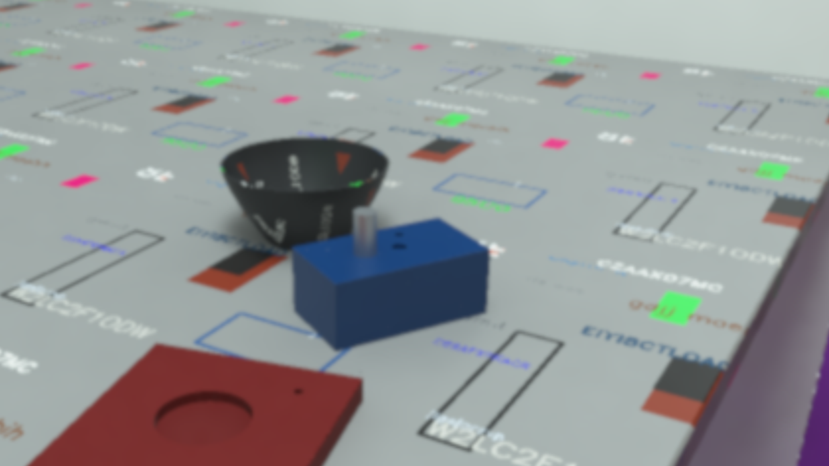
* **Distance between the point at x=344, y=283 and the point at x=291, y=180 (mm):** 227
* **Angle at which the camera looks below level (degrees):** 22
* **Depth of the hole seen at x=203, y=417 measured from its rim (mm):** 6
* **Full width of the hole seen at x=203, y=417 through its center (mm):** 50
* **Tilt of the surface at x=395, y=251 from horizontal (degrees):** 1
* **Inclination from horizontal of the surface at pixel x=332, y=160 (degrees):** 66
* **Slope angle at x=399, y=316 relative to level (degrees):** 90
